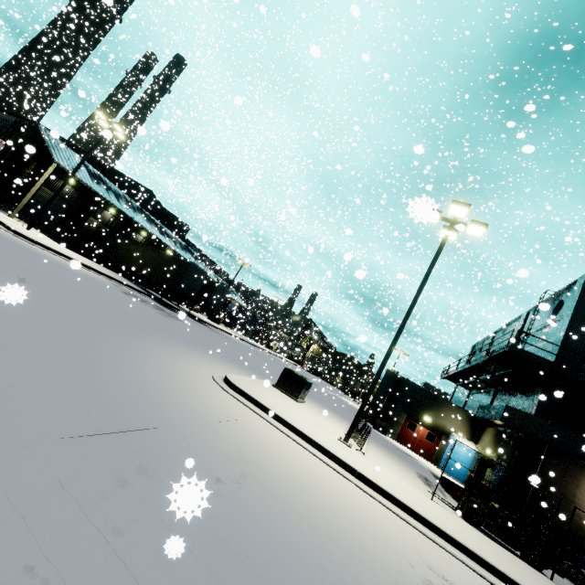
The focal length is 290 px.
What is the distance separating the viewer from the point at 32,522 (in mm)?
2215

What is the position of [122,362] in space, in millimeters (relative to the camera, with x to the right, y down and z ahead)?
(-3852, 1580, 6609)

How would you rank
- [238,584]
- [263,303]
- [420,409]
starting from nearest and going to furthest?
[238,584] → [420,409] → [263,303]

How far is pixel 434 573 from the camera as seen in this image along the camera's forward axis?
523cm

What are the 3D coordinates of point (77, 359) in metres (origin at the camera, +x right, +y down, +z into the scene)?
(-3.99, 1.25, 5.43)

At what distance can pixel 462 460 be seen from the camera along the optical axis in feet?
70.0

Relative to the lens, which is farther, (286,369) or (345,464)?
(286,369)

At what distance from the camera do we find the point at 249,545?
3.27 metres

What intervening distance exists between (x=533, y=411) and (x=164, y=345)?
1963cm

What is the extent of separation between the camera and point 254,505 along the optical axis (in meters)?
4.09

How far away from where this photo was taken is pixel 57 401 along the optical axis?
3.85 m

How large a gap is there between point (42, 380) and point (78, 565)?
291 cm

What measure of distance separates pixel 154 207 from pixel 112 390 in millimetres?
38276

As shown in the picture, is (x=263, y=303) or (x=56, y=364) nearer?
(x=56, y=364)

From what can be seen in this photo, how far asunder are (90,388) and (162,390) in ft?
5.89

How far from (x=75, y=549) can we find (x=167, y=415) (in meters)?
3.19

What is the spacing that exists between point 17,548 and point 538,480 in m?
7.56

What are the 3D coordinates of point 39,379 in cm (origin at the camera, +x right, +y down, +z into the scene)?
(-355, 123, 411)

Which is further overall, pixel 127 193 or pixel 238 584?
pixel 127 193

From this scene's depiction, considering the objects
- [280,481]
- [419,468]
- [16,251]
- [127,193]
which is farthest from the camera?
[127,193]

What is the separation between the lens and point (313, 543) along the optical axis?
3986 millimetres

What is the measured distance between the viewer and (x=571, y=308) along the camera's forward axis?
17.7m

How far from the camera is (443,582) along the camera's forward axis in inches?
200
